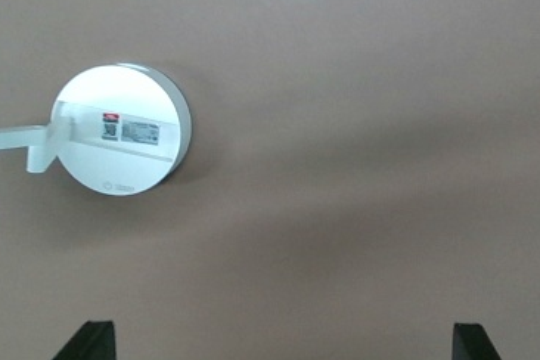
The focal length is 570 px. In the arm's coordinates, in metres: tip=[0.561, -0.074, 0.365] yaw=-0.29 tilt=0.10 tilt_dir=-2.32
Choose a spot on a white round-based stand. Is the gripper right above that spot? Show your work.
White round-based stand: pixel (118, 132)
Going straight down, the gripper lands at: (328, 115)
Offset right in the image: about -0.188 m
Offset up in the image: about -0.008 m
Image right, in the arm's axes = (cos(yaw), sin(yaw)) = (cos(-0.29), sin(-0.29)) = (0.958, -0.286)
Image up, in the arm's axes = (-sin(yaw), cos(yaw)) = (0.286, 0.958)
Move = offset right * image right + offset up * image up = -0.188 * (0.958, -0.286) + (-0.008) * (0.286, 0.958) = (-0.182, 0.046) m
New position = tip + move = (0.561, -0.074) + (-0.182, 0.046) = (0.379, -0.028) m
Distance to move = sqrt((-0.182)^2 + 0.046^2) = 0.188 m
Lined up (within 0.02 m)? 0.188 >= 0.02, so no
